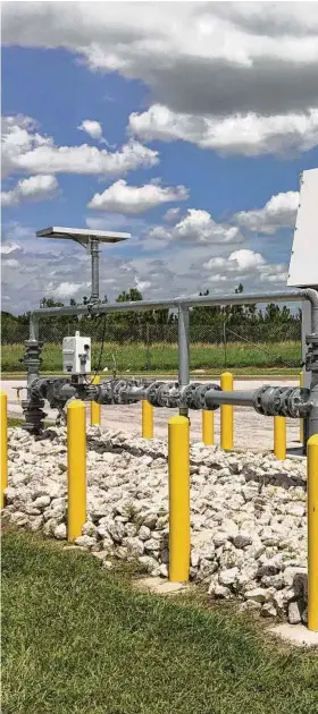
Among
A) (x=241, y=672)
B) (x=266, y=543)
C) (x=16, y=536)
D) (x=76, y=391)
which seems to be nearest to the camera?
(x=241, y=672)

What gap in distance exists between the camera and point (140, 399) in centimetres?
885

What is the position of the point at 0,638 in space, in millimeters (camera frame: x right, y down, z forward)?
(-789, 1405, 4234)

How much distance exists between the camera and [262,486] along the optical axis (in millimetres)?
7164

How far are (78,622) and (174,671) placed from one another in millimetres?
748

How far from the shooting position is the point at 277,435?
9.55 m

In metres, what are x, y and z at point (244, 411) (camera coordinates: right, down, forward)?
(1.65, 1.06, 16.33)

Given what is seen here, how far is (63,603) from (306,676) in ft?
4.79

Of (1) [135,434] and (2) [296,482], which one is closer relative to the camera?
(2) [296,482]

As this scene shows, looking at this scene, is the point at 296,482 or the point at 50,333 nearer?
the point at 296,482

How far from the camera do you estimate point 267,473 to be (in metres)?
7.66

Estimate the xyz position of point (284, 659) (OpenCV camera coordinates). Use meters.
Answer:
(0.59, 1.42, 3.99)

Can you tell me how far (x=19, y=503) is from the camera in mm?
6961

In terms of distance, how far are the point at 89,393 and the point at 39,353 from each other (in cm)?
154

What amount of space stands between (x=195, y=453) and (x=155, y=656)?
4.97 metres

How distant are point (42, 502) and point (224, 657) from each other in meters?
3.07

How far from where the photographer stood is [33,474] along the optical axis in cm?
759

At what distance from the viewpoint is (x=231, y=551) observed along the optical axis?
16.7ft

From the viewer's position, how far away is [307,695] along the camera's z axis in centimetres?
359

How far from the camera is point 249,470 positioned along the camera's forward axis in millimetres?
7844

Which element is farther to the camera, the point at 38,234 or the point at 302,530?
the point at 38,234

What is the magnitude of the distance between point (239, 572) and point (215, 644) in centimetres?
82

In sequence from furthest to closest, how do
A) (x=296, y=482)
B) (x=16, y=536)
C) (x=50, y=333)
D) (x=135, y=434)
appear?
(x=50, y=333) > (x=135, y=434) > (x=296, y=482) > (x=16, y=536)
